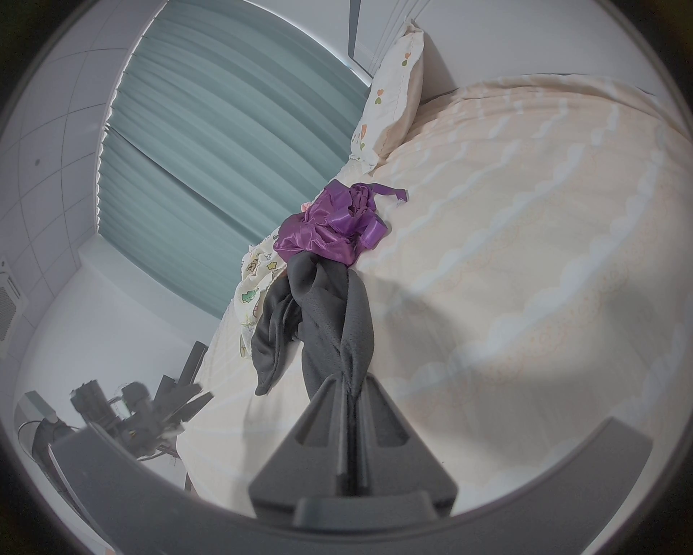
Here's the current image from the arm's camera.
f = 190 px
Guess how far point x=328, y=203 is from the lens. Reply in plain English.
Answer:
Close to 33.0 cm.
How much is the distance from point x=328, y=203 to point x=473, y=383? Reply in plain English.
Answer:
33.1 cm or so.
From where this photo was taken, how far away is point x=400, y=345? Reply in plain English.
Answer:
Approximately 14.2 cm.
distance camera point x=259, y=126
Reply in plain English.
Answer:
108.2 cm from the camera.
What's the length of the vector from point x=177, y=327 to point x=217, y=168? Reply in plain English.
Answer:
They're about 221.2 cm apart.
